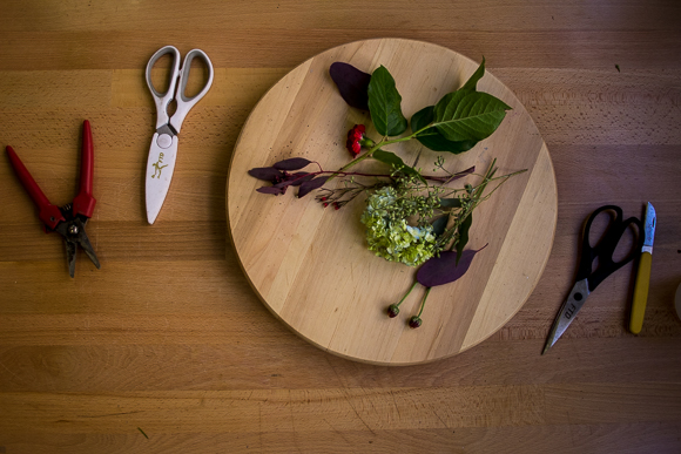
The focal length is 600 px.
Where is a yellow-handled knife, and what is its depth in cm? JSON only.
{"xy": [644, 272], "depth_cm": 70.3}
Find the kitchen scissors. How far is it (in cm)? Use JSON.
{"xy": [168, 123], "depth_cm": 70.1}
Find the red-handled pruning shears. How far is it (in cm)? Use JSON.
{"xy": [67, 212], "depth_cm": 68.4}
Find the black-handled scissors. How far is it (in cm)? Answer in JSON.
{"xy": [600, 271], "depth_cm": 69.7}
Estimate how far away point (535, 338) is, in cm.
70.3
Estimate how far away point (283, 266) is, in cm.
63.8
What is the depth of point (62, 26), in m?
0.741
